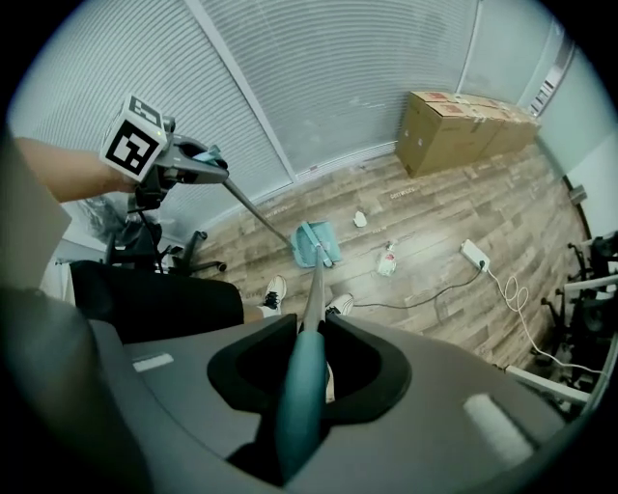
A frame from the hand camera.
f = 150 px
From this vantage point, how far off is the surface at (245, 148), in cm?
Its depth is about 61.0 cm.
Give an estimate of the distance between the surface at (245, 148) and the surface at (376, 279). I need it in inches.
Just about 36.8 in.
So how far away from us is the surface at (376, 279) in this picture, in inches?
Estimated at 27.6 in.
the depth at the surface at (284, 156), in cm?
71.1 cm, roughly.
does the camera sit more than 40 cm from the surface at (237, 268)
Yes
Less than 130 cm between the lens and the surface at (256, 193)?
Yes
